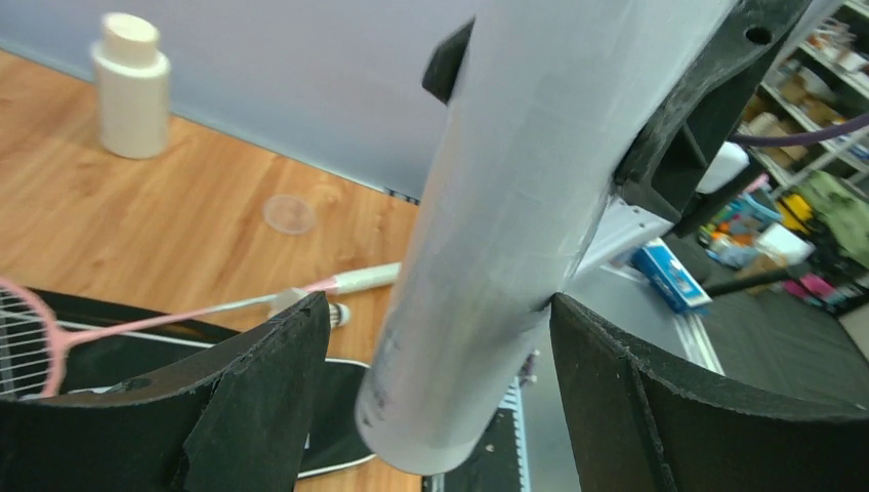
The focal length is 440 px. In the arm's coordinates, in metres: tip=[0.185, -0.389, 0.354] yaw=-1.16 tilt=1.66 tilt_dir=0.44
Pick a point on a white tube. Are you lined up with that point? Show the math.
White tube: pixel (574, 66)
Spot straight below the gripper: (438, 301)
Offset right in the picture ≈ -0.004 m
Offset up in the picture ≈ 0.003 m
Picture right, in the arm's axes = (cos(yaw), sin(yaw)) = (cos(-1.16), sin(-1.16)) = (0.399, -0.917)
Picture up, in the arm's axes = (-sin(yaw), cos(yaw)) = (0.917, 0.399)
Move = offset right × picture right + offset up × picture up = -0.004 × (0.399, -0.917) + 0.003 × (0.917, 0.399) = (0.001, 0.005) m
Goal = tip + move = (0.185, -0.389) + (0.001, 0.005) = (0.186, -0.384) m
Distance to move = √(0.001² + 0.005²) = 0.005 m
Lined up (within 0.02 m)? 0.005 < 0.02, so yes
